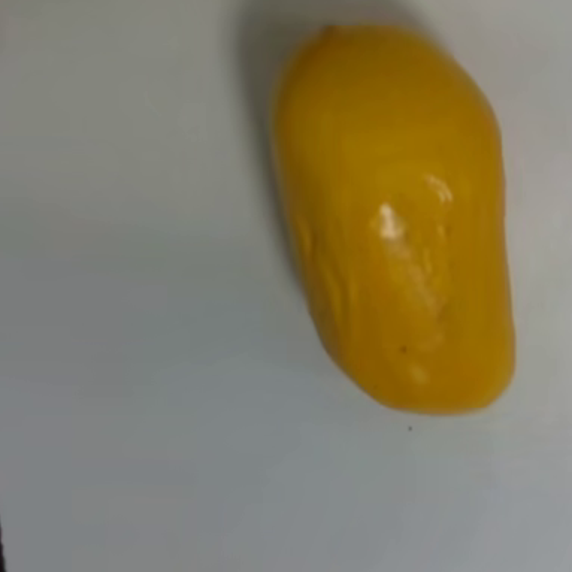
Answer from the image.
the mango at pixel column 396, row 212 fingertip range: 115 mm
